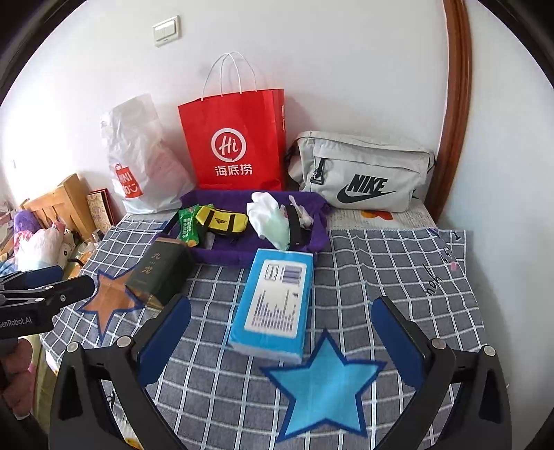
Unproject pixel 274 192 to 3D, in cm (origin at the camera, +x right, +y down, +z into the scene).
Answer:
(-1.9, -10.4, 50.5)

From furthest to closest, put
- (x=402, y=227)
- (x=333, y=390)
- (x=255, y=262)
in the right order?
(x=402, y=227) > (x=255, y=262) > (x=333, y=390)

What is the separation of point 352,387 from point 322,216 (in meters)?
0.326

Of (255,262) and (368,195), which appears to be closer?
(255,262)

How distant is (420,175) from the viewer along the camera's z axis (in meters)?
0.429

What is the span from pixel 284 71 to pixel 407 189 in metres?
0.421

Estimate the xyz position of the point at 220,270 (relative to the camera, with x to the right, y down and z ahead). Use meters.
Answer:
(-0.114, 0.065, 0.381)

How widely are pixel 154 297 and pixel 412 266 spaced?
0.464 metres

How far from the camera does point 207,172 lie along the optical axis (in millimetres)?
505

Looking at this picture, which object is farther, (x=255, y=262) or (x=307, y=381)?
(x=255, y=262)

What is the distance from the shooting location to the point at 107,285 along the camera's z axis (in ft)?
1.130

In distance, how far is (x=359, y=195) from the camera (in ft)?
1.516

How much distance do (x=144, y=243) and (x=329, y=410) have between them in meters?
0.506

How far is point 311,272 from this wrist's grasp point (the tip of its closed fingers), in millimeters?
179

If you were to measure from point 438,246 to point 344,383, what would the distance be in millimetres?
357

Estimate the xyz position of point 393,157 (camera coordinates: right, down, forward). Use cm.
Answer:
(25.7, -18.0, 42.1)

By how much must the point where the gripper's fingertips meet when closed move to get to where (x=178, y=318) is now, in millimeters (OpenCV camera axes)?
(-52, 4, -38)

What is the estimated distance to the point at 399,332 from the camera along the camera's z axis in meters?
0.075

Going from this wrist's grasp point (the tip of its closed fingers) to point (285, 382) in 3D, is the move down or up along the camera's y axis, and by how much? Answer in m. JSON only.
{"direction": "down", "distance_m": 0.154}

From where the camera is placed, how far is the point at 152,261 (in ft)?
1.045

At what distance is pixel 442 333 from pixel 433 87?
61.2 centimetres

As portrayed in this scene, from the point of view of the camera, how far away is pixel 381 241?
0.417 m

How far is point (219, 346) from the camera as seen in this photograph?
0.271m

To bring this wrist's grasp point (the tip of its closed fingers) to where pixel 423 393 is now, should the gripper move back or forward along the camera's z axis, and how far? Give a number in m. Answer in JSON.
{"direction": "back", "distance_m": 0.088}

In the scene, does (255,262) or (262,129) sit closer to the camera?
(255,262)

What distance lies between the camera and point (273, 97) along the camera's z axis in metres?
0.370

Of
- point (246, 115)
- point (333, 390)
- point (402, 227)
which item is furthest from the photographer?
point (402, 227)
